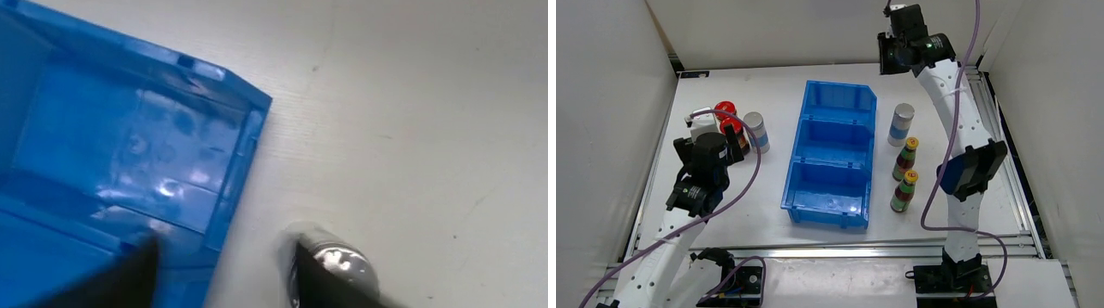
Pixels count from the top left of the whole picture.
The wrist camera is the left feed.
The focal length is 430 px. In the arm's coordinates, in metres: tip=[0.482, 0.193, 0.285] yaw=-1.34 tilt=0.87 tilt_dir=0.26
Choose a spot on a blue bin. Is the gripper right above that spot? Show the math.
Blue bin: at (60, 142)
Where the gripper would land: (247, 205)
Offset right in the image: about -0.184 m
Offset up in the image: about 0.061 m
Image right, in the arm's axes = (cos(yaw), sin(yaw)) = (cos(-1.34), sin(-1.34)) = (0.229, -0.973)
Image up, in the arm's axes = (-sin(yaw), cos(yaw)) = (0.973, 0.229)
Move = offset right * image right + offset up * image up = -0.184 * (0.229, -0.973) + 0.061 * (0.973, 0.229) = (0.017, 0.193) m
Target = tip + move = (0.482, 0.193) + (0.017, 0.193) = (0.499, 0.386) m
Distance to move = sqrt(0.017^2 + 0.193^2) = 0.194 m
Lined up (within 0.02 m)? 0.194 >= 0.02, so no
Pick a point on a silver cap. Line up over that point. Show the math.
Silver cap: at (343, 261)
Where the gripper would land: (247, 205)
Offset right in the image: about 0.066 m
Offset up in the image: about -0.029 m
Image right, in the arm's axes = (cos(yaw), sin(yaw)) = (cos(-1.34), sin(-1.34)) = (0.229, -0.973)
Image up, in the arm's axes = (-sin(yaw), cos(yaw)) = (0.973, 0.229)
Move = offset right * image right + offset up * image up = 0.066 * (0.229, -0.973) + (-0.029) * (0.973, 0.229) = (-0.013, -0.071) m
Target = tip + move = (0.482, 0.193) + (-0.013, -0.071) = (0.469, 0.122) m
Distance to move = sqrt((-0.013)^2 + (-0.071)^2) = 0.072 m
Lined up to begin with (within 0.02 m)? 0.072 >= 0.02, so no
